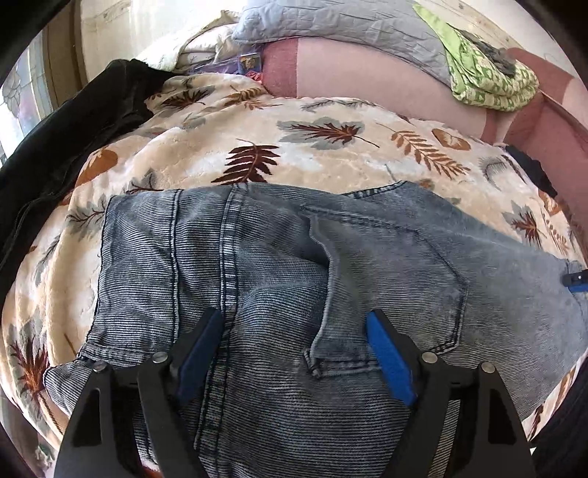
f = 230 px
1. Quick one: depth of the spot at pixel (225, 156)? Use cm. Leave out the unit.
24.4
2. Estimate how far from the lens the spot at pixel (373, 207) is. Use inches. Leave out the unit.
6.7
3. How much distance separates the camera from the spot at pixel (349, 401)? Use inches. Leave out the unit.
3.4
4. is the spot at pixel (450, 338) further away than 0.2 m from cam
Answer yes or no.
no
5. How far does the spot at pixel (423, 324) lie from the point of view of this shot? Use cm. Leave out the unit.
11.7
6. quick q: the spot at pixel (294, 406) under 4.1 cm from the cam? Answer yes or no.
no
